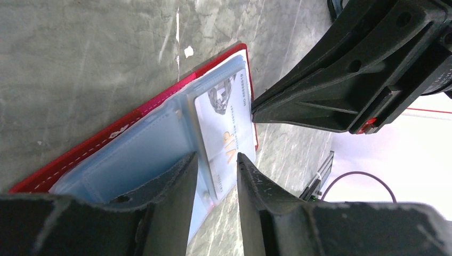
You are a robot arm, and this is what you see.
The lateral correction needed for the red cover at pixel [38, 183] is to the left.
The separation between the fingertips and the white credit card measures 0.035 m.
